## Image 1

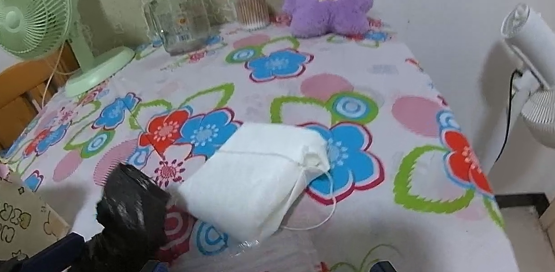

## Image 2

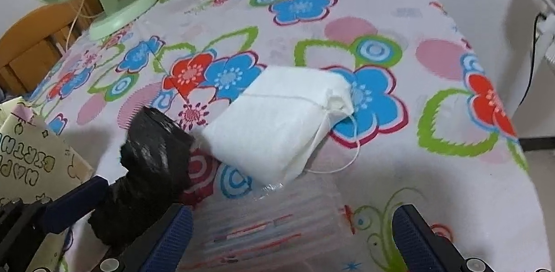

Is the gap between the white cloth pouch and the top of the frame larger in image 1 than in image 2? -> yes
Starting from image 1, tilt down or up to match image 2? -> down
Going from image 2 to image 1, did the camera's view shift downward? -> no
